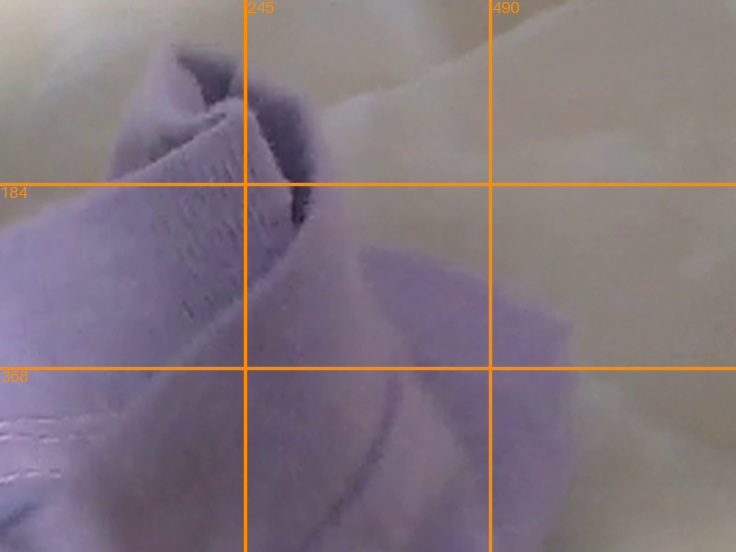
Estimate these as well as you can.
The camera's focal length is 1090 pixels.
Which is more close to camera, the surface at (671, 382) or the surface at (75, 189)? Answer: the surface at (671, 382)
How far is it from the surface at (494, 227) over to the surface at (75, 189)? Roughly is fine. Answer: around 6 cm
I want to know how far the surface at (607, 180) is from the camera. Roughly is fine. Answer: around 14 cm
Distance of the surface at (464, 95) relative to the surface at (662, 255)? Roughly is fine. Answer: around 3 cm
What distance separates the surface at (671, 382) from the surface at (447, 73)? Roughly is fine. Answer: around 5 cm
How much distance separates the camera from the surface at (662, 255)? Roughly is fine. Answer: around 13 cm
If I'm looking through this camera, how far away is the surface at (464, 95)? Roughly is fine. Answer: around 14 cm
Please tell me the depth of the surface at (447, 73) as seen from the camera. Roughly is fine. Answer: around 14 cm
